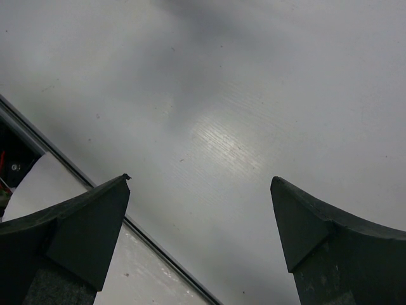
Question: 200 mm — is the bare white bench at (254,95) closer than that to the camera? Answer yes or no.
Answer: no

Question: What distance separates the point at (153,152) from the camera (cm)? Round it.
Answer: 36 cm

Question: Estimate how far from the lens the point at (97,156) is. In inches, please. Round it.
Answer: 15 in

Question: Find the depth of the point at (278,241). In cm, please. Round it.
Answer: 30 cm

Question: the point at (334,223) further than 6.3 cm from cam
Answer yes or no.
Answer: yes

